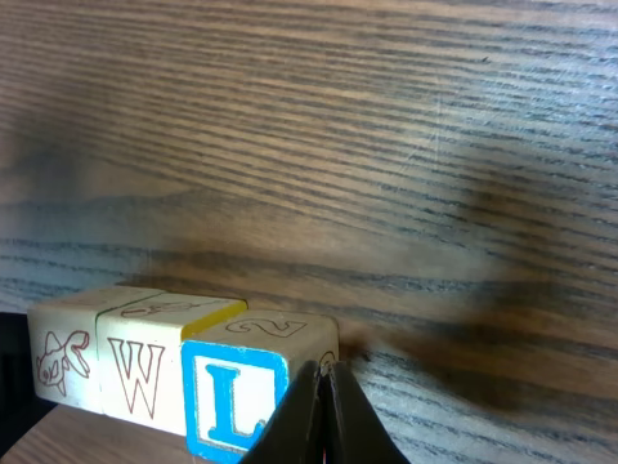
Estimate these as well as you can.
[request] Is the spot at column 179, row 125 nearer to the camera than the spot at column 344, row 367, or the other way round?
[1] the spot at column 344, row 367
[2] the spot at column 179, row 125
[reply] [1] the spot at column 344, row 367
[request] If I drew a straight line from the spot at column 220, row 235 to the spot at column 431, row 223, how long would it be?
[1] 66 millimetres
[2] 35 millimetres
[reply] [1] 66 millimetres
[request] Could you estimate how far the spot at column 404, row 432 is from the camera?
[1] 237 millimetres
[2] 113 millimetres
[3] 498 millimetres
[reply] [2] 113 millimetres
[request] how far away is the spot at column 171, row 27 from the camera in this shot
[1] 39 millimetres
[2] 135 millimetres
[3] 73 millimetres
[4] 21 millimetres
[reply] [2] 135 millimetres
